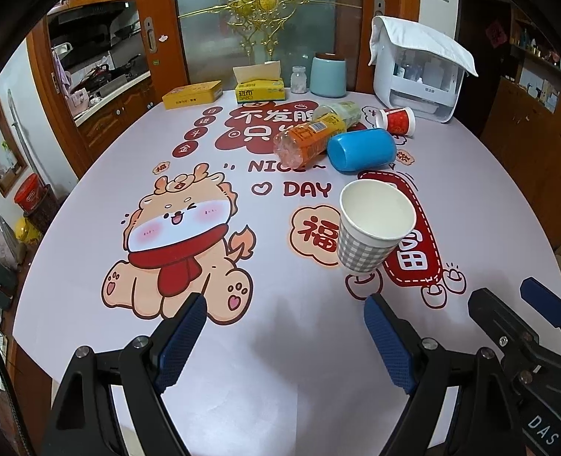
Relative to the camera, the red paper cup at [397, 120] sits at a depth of 407 mm.
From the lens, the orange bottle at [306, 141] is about 314 mm away.
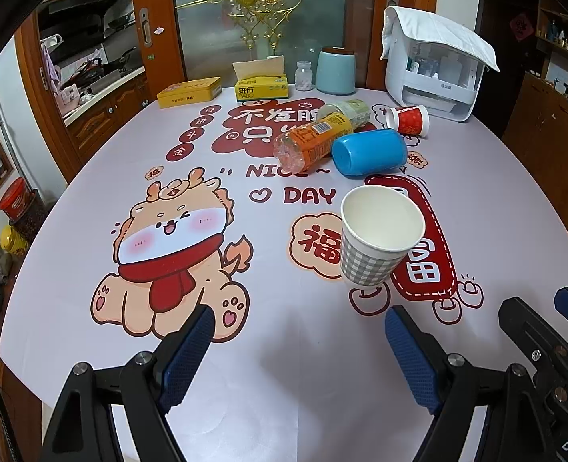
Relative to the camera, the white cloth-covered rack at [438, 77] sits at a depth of 448 mm.
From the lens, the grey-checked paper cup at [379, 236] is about 219 mm away.
